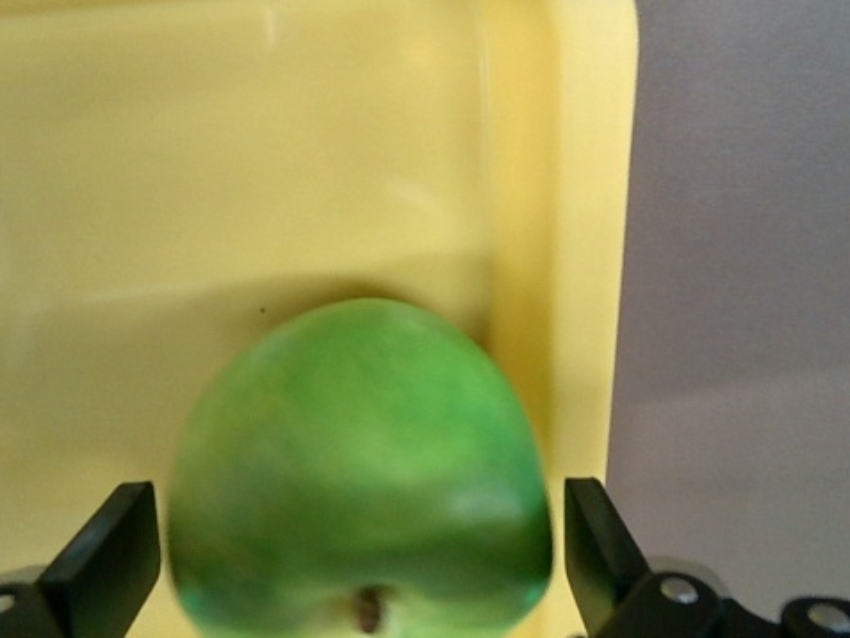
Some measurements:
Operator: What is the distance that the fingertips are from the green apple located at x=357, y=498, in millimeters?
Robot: 44 millimeters
